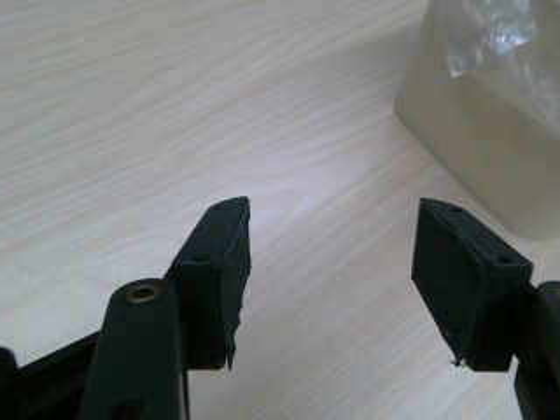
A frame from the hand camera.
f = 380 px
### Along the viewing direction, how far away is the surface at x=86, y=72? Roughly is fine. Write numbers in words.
Twenty-seven centimetres

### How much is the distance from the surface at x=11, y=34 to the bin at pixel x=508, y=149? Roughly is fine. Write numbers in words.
Thirty-four centimetres

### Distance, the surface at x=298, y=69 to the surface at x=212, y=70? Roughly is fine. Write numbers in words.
Six centimetres

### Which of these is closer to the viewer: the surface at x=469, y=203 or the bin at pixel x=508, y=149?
The bin at pixel x=508, y=149

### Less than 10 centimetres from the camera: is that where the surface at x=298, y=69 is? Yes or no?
No

